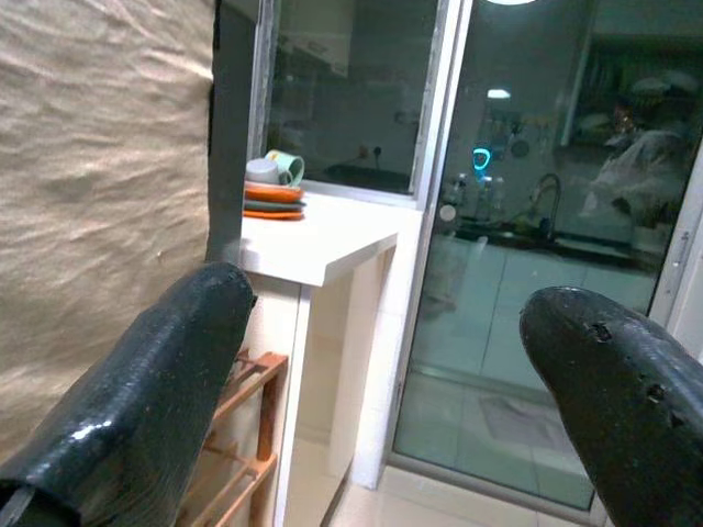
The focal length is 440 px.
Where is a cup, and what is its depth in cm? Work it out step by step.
Position in the image: (291, 165)
Edges: (280, 182), (288, 153)
Size in the image = sqrt((288 - 280)^2 + (182 - 153)^2) = 30 px
True size ≈ 6.5 cm
Depth = focal length * true size / size in the image = 440 * 6.5 / 30 = 95.3 cm
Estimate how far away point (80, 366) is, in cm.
32.6
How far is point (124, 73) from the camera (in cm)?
32.2
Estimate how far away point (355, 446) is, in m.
1.17
